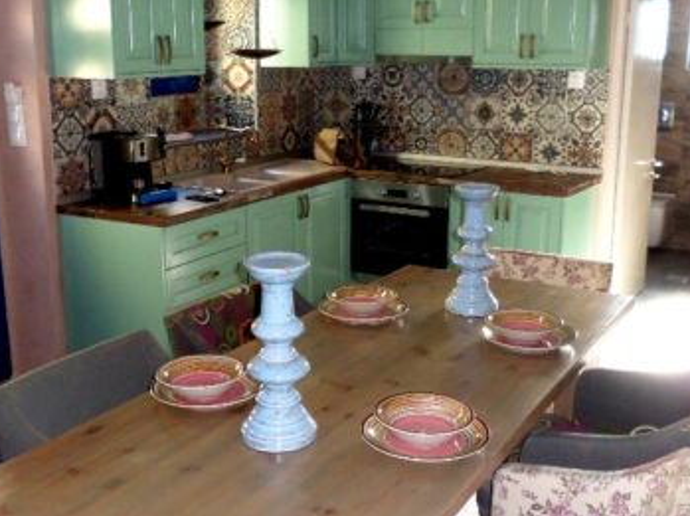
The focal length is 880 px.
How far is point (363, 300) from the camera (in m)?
2.787
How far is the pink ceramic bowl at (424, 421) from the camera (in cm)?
200.8
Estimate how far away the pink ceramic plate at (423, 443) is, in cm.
189.3
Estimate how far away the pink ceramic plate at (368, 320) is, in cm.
271.1
